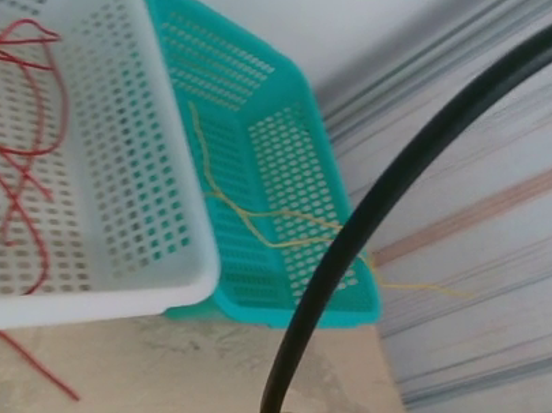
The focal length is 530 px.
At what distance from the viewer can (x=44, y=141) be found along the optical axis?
18.01 inches

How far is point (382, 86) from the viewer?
0.886 m

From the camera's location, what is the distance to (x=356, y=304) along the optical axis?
1.902 ft

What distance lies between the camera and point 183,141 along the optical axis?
43.5cm

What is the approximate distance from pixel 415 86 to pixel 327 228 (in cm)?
35.2

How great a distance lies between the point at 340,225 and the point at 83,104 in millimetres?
306

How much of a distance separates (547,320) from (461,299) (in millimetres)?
117

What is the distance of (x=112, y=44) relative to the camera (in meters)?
0.481

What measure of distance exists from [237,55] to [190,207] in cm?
29.3

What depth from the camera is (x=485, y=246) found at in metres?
0.768

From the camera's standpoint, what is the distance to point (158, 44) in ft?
1.576

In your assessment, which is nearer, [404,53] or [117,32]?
[117,32]

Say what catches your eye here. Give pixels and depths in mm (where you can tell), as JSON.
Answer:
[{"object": "pale yellow cable", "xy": [252, 214]}, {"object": "white basket", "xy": [153, 130], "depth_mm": 442}, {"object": "black cable", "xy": [378, 184]}, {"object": "teal basket", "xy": [281, 117], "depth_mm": 701}]

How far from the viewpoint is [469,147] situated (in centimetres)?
80.0

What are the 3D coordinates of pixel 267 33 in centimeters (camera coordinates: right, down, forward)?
(-1.2, -25.0, 79.3)

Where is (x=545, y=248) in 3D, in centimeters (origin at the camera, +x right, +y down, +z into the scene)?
(36.5, 5.8, 72.1)

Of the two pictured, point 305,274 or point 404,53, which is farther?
point 404,53

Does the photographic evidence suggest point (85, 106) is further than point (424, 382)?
No
